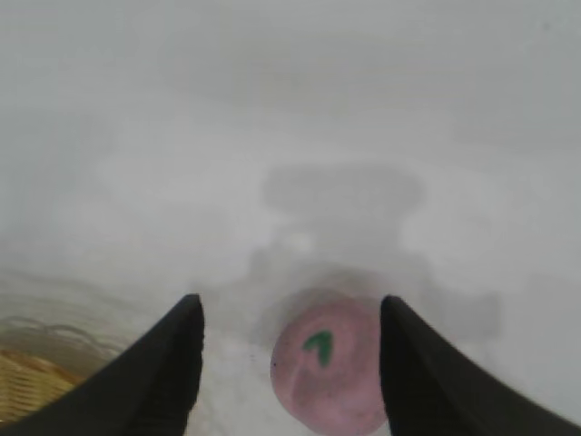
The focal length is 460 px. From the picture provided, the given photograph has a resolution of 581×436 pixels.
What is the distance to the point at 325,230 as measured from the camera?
24.3 cm

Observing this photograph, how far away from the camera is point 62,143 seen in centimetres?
26.5

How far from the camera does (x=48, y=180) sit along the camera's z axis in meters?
0.264

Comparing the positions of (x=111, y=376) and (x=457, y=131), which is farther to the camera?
(x=457, y=131)

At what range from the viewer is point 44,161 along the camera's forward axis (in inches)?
10.45

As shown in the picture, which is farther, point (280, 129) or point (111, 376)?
point (280, 129)

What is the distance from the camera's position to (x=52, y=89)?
26.8 centimetres

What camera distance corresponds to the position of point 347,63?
0.812 ft

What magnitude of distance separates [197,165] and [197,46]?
6.6 centimetres

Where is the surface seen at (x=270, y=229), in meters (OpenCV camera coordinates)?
(-0.012, 0.011, 0.247)

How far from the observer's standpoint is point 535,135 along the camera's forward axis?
23.3cm

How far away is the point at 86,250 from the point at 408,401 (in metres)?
0.212

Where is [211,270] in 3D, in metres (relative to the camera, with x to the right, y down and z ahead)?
(-0.044, 0.033, 0.249)

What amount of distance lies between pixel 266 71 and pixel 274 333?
14.0cm

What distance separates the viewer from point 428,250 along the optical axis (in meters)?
0.236

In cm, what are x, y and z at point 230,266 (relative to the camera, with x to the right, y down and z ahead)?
(-3.4, 3.1, 24.8)

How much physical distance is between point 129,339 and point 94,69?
0.151 m

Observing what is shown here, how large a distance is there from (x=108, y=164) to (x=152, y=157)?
0.025 m

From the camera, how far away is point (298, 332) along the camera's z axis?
22.0 cm

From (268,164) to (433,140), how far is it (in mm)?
86
